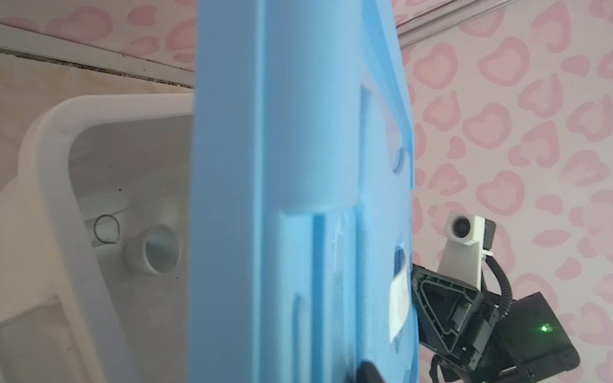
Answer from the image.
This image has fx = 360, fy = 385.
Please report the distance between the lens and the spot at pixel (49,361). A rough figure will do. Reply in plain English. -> About 6 in from the camera.
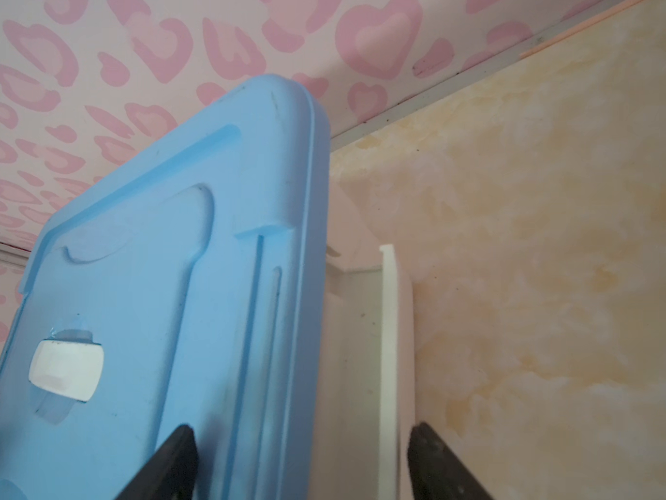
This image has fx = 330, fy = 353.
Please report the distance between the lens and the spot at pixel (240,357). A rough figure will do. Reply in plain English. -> About 4 in from the camera.
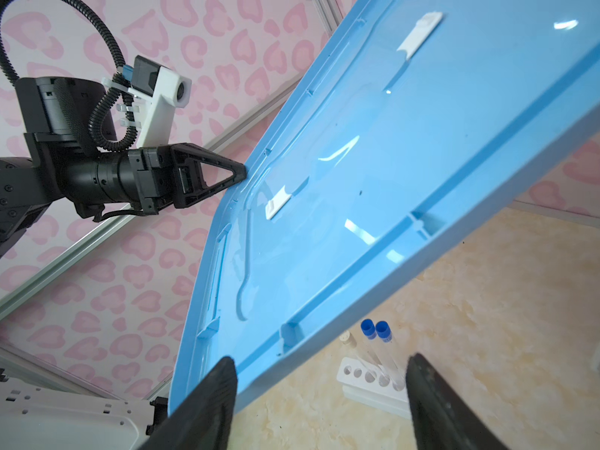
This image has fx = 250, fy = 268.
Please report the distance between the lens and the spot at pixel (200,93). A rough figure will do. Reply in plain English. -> About 24 in from the camera.
